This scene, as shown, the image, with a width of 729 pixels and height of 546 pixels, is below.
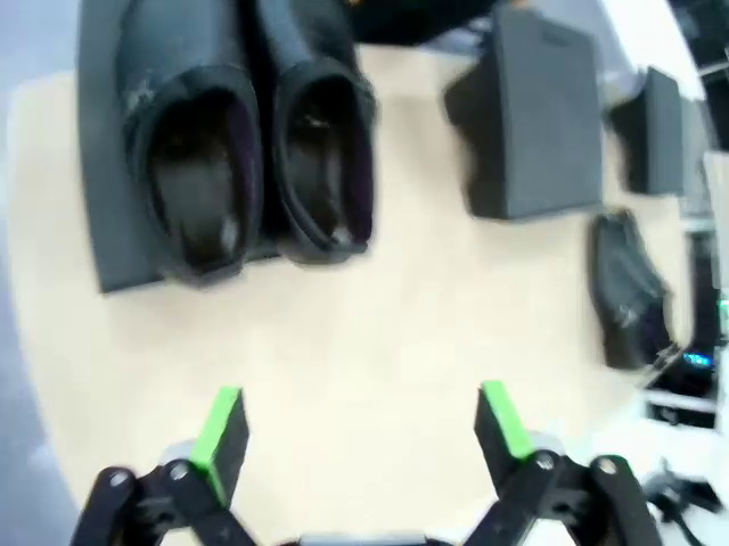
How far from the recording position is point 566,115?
0.44 m

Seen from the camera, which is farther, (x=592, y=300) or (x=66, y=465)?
(x=592, y=300)

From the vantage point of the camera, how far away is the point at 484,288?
0.49 meters

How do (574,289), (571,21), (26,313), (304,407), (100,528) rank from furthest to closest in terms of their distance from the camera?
1. (571,21)
2. (574,289)
3. (304,407)
4. (26,313)
5. (100,528)

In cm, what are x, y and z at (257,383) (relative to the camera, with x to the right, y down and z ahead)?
(-9.7, 9.6, 36.3)

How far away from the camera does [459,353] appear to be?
469 mm

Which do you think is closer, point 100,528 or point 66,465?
point 100,528

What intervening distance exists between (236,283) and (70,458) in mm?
229

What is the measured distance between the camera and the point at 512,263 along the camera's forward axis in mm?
513

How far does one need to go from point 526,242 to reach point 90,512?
0.55 m

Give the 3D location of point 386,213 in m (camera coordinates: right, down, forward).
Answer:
(0.024, -0.070, 0.431)

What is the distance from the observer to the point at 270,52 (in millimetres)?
218

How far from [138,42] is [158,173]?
0.339ft

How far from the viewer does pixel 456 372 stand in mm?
465

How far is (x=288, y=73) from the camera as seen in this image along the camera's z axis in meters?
0.21

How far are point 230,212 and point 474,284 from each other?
0.34 metres

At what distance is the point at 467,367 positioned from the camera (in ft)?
1.55

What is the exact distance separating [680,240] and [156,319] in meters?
1.08

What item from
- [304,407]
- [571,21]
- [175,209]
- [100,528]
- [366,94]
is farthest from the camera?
[571,21]

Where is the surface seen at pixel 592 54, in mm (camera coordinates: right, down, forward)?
(318, -313, 450)

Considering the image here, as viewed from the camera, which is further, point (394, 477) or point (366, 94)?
point (394, 477)

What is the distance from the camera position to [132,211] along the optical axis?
255 mm

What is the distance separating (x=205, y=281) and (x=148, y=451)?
7.92 inches
